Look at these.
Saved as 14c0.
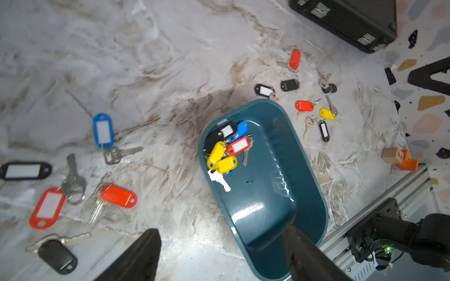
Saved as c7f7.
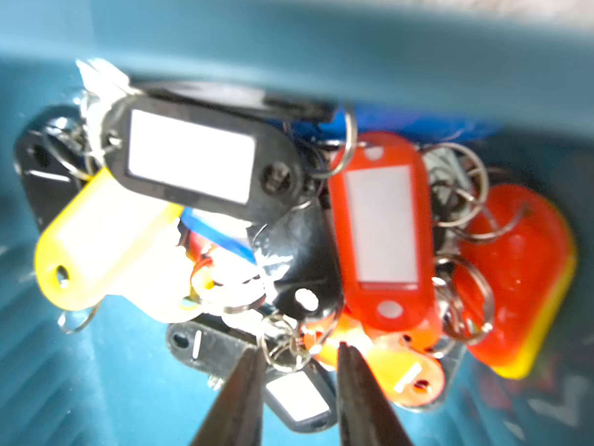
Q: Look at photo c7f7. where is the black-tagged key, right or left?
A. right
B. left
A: B
